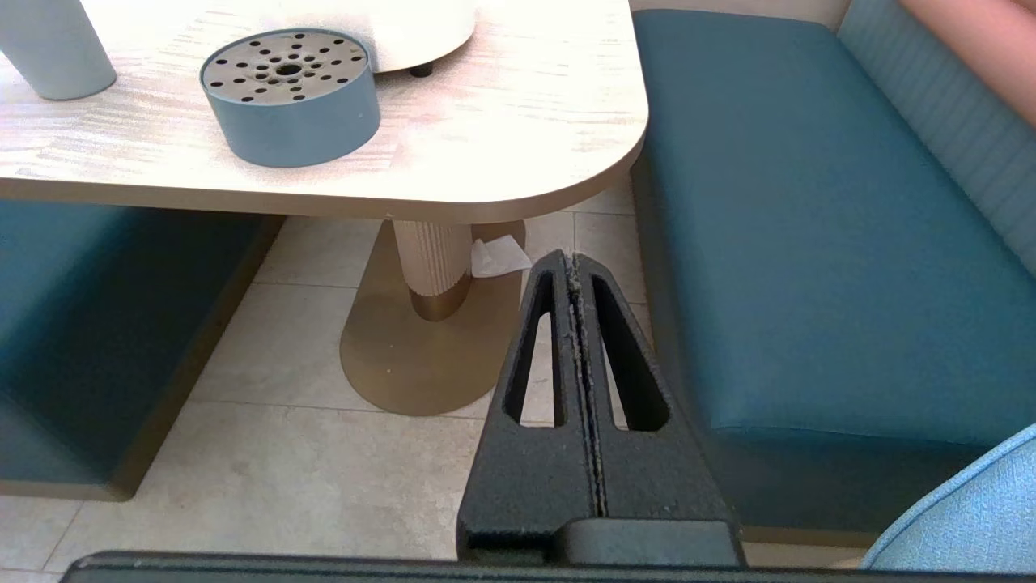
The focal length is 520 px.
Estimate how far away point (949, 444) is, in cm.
58.5
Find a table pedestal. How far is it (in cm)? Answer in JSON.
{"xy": [433, 318], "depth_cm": 121.1}
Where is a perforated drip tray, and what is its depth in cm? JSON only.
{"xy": [282, 67], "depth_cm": 38.5}
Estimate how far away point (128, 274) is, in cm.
83.5
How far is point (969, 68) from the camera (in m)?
0.883
